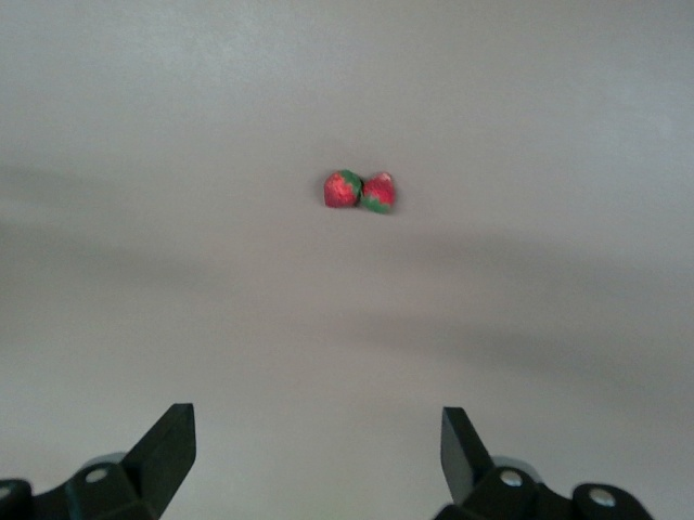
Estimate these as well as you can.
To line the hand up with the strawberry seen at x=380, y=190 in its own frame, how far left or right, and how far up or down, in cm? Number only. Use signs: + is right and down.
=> (3.9, -9.8)
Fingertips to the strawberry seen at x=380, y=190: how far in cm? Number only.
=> 24.1
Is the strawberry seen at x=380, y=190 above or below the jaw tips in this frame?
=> above
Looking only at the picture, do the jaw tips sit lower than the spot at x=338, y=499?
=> no
